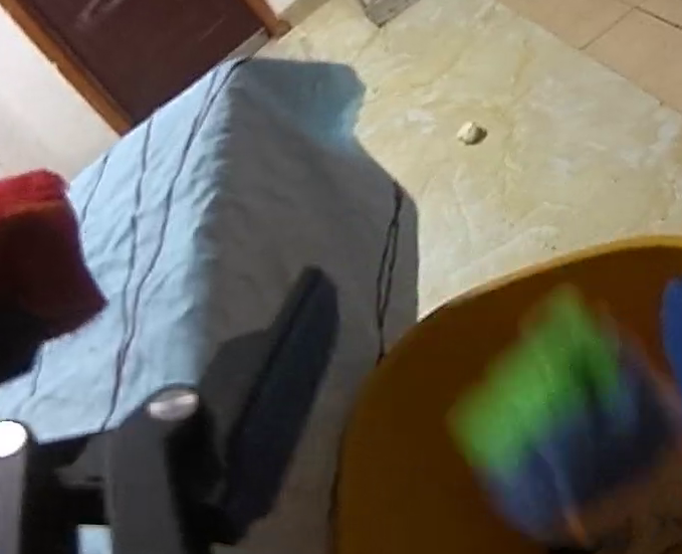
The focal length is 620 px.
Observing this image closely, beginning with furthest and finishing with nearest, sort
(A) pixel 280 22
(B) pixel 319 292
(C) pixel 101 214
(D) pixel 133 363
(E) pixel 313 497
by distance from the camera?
1. (A) pixel 280 22
2. (C) pixel 101 214
3. (E) pixel 313 497
4. (D) pixel 133 363
5. (B) pixel 319 292

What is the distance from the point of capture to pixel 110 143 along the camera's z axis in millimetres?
2715

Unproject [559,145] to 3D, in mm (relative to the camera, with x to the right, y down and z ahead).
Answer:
(450, -268, 1199)

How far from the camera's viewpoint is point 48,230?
0.445 feet

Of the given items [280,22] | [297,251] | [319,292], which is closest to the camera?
[319,292]

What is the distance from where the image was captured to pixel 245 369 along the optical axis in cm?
9.6

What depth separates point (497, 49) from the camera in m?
1.516

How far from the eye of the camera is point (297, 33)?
243.7cm

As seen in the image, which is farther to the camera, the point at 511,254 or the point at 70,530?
the point at 511,254

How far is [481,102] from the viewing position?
143.5 centimetres

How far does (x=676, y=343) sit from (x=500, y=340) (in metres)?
0.207

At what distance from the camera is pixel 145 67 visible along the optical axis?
255.3cm

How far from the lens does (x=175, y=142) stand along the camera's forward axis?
32.1cm

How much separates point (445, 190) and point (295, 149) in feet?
3.446

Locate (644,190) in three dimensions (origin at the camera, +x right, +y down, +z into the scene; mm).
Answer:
(539, -143, 1006)

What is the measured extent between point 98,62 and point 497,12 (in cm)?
178.3

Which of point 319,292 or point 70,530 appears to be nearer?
point 70,530

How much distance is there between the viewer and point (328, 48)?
2151mm

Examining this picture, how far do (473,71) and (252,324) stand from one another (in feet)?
4.771

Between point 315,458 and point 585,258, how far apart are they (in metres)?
0.148

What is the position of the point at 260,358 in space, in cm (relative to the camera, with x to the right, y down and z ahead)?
(-1.3, 1.3, 9.8)

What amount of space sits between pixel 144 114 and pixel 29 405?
2652 millimetres

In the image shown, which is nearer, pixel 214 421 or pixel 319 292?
pixel 214 421
